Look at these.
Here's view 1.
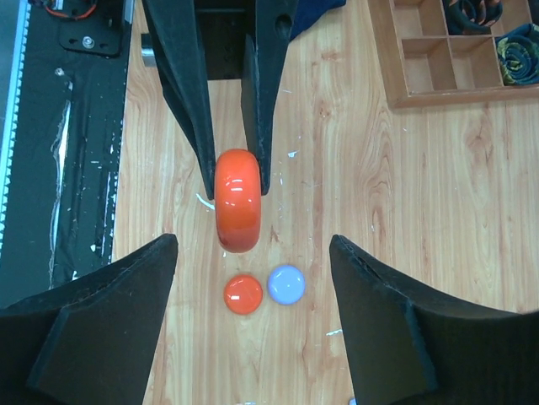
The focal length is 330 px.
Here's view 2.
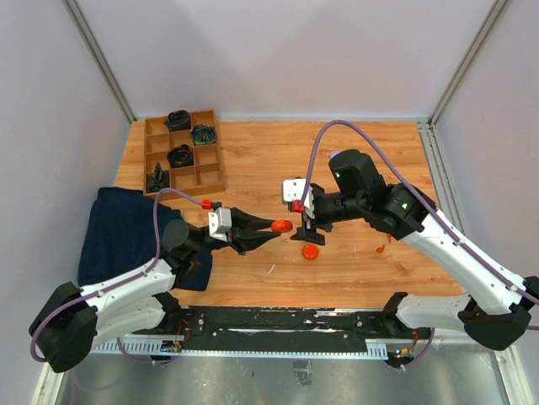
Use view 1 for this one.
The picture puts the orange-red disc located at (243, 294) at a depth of 0.407 m.
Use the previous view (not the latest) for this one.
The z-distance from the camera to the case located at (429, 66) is 0.526 m.
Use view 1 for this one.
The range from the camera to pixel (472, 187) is 0.528 m.
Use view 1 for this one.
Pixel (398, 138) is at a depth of 0.506 m.
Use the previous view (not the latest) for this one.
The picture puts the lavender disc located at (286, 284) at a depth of 0.422 m.
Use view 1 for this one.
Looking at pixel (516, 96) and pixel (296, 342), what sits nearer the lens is pixel (296, 342).
